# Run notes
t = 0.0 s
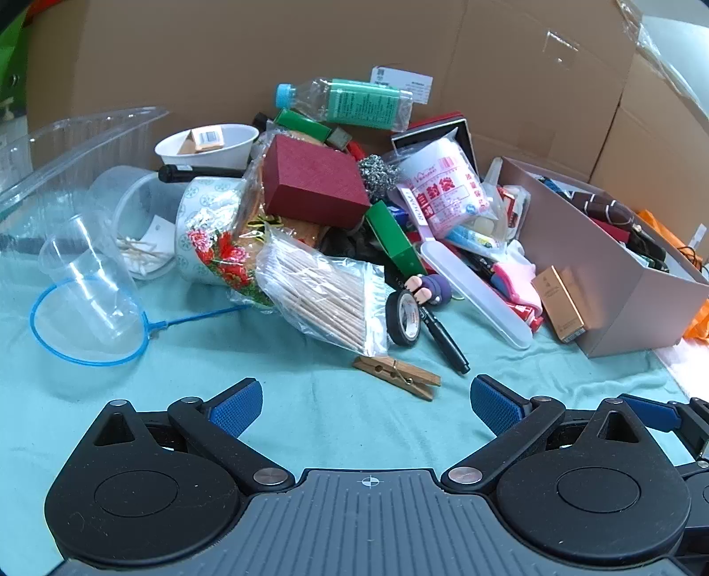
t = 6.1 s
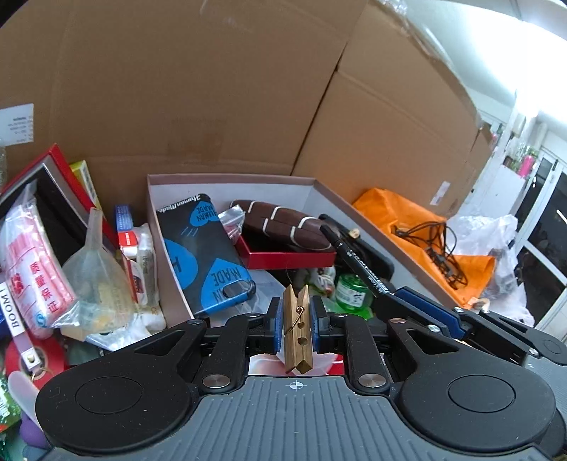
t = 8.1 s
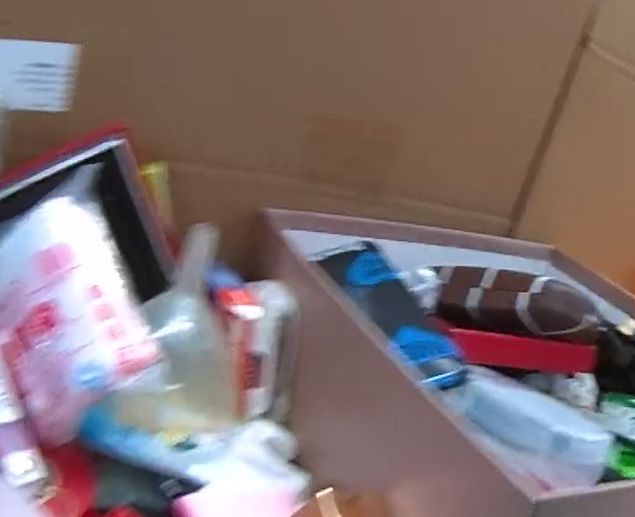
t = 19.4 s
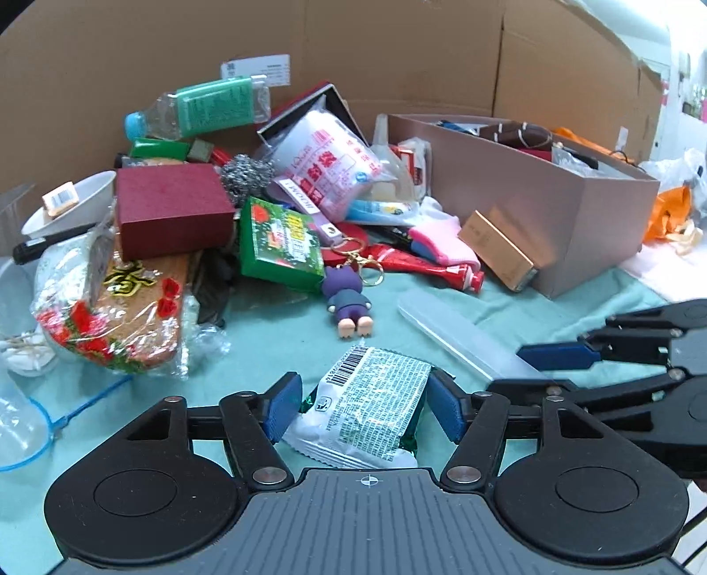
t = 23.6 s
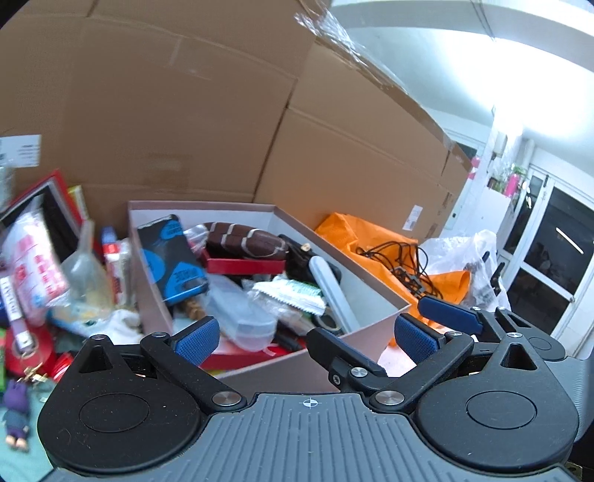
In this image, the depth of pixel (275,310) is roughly 26 cm.
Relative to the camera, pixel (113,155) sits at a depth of 28 cm.
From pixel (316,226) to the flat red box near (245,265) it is 29 cm.
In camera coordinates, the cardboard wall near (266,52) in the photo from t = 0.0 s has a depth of 31 cm.
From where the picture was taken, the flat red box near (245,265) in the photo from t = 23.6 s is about 34 cm away.
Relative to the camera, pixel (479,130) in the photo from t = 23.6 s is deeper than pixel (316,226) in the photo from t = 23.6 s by 176 cm.
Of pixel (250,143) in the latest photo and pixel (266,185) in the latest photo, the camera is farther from pixel (266,185) in the latest photo.
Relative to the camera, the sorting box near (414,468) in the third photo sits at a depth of 25 cm.
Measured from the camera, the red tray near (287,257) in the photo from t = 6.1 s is 27 cm away.
